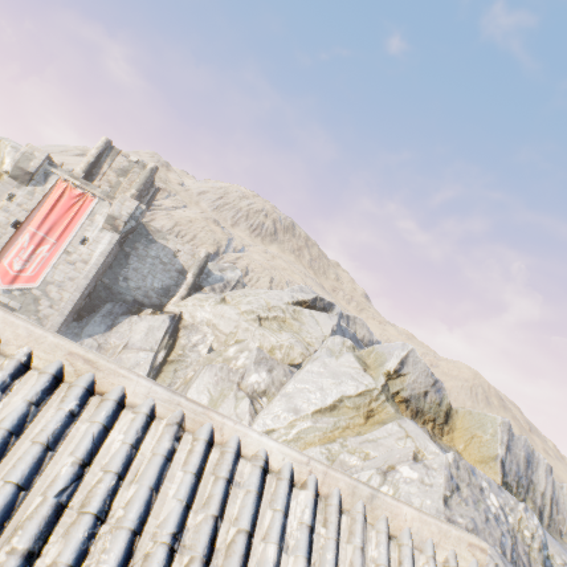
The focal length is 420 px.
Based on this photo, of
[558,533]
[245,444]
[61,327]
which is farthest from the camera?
[61,327]

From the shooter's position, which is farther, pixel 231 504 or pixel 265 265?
pixel 265 265

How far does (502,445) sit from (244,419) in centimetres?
1385

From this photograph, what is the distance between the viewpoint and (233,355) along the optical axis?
29.5 metres

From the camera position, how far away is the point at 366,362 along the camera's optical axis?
2709 cm

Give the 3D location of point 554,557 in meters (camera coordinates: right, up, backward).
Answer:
(11.46, -11.42, -18.88)

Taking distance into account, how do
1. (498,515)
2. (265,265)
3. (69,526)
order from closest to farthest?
(69,526) < (498,515) < (265,265)

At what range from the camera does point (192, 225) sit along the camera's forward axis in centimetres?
7785

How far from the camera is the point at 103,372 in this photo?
8.71 feet

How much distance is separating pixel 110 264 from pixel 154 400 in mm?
35311

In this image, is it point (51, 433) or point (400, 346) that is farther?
point (400, 346)

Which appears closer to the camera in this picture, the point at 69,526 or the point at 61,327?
the point at 69,526

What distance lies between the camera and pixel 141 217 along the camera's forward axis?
1335 inches

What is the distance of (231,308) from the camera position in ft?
110

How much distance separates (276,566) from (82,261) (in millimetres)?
33288

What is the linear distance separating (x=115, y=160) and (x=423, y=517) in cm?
4127

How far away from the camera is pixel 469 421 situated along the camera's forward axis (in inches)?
996

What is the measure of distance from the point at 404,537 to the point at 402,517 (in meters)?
0.11

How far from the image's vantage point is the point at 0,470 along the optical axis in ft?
7.14

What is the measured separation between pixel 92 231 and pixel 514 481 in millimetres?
31651

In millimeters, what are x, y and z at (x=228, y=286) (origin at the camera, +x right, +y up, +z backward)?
(-4793, -137, -37824)

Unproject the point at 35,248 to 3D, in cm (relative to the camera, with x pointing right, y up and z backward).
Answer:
(-1790, 267, -3118)

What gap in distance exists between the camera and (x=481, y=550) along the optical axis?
3.10 metres
